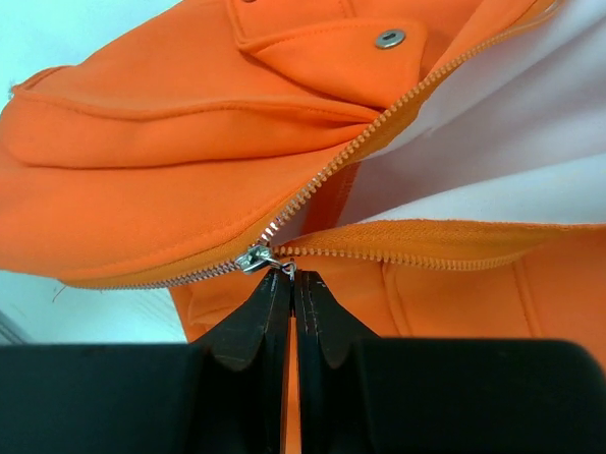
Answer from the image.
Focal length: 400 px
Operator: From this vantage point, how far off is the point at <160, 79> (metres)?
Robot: 0.196 m
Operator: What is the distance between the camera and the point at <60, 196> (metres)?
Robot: 0.163 m
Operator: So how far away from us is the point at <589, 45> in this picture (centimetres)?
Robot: 18.3 cm
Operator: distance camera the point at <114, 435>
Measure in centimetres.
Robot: 2.9 cm
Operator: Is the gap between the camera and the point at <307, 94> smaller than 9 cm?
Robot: no
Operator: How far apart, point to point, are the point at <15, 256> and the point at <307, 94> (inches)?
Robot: 5.9 in
